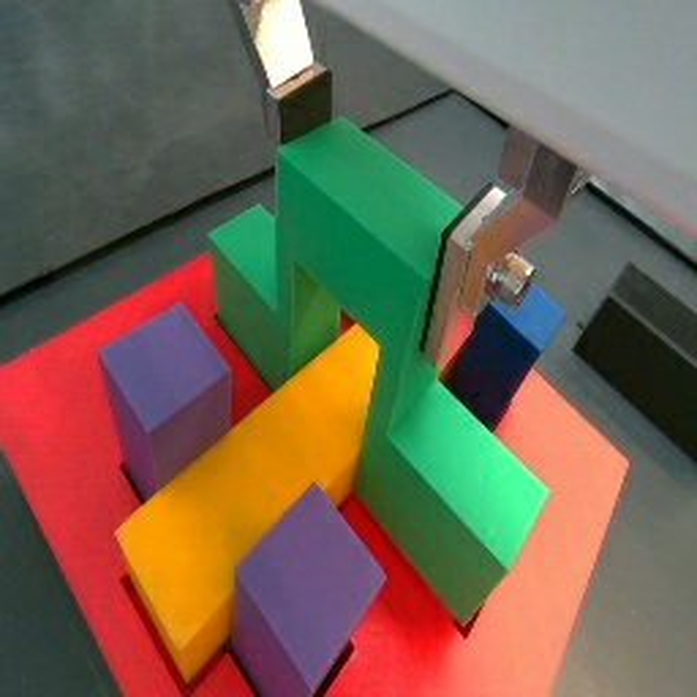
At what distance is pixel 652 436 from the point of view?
1.069ft

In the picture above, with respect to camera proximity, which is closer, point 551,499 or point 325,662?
point 325,662

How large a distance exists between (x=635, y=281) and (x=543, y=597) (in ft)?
0.948

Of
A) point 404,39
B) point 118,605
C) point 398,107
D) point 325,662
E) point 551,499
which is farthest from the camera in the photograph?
point 398,107

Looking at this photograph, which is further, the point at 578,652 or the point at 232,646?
the point at 578,652

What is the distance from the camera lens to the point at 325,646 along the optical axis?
10.5 centimetres

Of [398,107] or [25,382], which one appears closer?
[25,382]

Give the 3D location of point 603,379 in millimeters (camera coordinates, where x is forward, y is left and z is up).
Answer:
(348, -216, -18)

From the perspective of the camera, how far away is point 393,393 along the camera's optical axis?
0.452 feet

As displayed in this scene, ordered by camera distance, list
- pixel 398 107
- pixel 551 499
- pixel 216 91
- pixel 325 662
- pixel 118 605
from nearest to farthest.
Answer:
pixel 325 662
pixel 118 605
pixel 551 499
pixel 216 91
pixel 398 107

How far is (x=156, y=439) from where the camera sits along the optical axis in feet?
0.423

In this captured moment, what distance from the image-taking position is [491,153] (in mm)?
514

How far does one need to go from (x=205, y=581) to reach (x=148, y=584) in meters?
0.017

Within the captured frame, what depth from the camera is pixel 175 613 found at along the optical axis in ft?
0.410

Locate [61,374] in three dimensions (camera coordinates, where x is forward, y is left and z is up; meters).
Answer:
(0.188, 0.124, -0.008)

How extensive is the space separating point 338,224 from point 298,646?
86mm

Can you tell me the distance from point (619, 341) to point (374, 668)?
0.284 meters

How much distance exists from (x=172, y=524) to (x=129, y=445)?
0.098 ft

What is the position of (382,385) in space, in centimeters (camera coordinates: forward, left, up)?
(14.1, -1.4, -0.8)

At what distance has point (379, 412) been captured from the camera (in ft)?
0.486

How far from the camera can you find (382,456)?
158mm

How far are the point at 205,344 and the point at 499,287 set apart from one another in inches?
3.69

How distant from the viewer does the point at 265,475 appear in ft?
0.503
